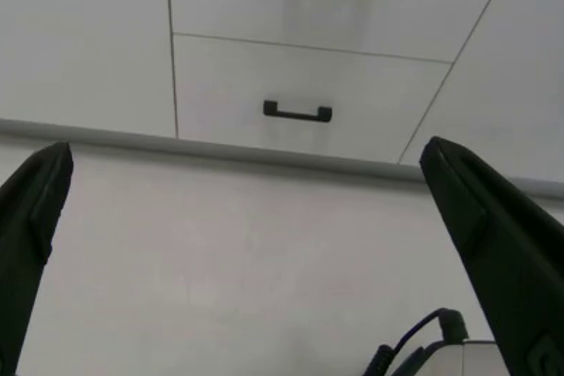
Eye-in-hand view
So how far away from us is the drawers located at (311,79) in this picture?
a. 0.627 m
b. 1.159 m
a. 0.627 m
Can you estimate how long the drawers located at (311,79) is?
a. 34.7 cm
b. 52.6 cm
a. 34.7 cm
